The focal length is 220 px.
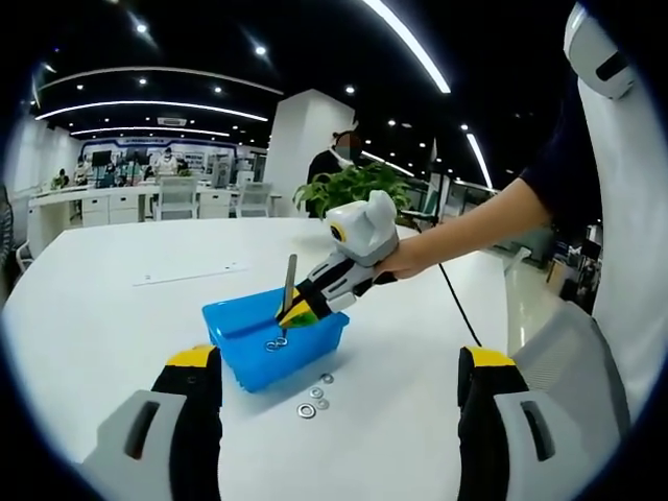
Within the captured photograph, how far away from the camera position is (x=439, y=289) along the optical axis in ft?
1.981

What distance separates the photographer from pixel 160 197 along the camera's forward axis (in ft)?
5.607

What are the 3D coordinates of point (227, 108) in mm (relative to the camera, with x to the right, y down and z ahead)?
(-2479, -3177, 3669)

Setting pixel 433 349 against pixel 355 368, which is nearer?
pixel 355 368

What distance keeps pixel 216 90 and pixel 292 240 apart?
451.5cm

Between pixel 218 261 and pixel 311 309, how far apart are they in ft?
1.237

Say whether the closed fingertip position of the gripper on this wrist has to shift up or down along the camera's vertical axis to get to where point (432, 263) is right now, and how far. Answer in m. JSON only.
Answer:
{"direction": "up", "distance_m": 0.042}

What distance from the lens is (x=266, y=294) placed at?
0.318m

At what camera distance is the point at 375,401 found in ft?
0.700

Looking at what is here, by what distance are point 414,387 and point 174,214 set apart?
256.8cm

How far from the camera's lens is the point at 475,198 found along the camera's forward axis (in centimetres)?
480.5

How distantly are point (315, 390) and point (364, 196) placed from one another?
56.2cm

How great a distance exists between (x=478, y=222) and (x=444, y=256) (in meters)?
0.065

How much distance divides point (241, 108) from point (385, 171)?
485.8 cm

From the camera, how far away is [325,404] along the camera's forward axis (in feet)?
0.660

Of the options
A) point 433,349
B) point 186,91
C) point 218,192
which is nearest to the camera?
point 433,349

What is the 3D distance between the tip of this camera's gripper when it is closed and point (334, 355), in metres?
0.194

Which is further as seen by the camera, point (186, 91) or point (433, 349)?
point (186, 91)

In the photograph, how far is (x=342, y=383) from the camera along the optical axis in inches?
9.32

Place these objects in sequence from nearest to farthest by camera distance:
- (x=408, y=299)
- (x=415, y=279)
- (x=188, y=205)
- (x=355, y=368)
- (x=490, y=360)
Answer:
(x=490, y=360)
(x=355, y=368)
(x=408, y=299)
(x=415, y=279)
(x=188, y=205)

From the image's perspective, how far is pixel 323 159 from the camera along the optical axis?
158.6 centimetres

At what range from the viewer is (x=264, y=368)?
0.193 meters

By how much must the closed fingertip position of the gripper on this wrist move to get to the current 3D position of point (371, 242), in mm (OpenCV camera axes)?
(33, -68, 130)

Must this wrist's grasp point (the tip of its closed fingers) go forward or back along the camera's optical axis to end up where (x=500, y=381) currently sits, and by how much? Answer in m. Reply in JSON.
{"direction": "back", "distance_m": 0.056}

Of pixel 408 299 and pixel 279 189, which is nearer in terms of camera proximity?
pixel 408 299

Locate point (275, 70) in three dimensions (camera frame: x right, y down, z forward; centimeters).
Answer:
(-105.0, -298.2, 261.3)

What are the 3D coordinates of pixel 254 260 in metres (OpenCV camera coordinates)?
(-0.229, 0.025, 0.566)
